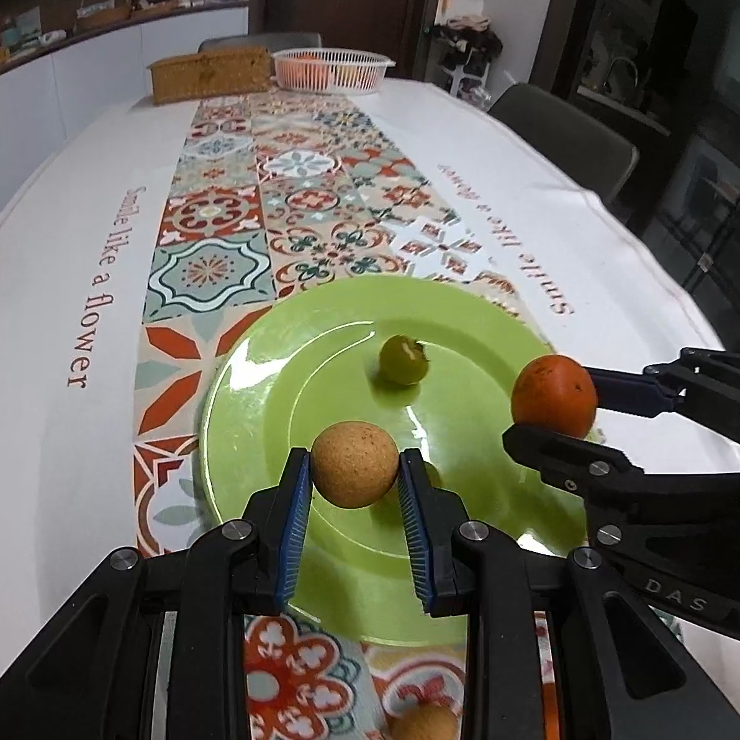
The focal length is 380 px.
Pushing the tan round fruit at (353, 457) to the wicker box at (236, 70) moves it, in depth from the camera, farther
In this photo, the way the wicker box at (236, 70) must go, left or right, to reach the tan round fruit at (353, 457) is right.
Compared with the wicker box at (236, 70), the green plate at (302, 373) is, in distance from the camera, closer.
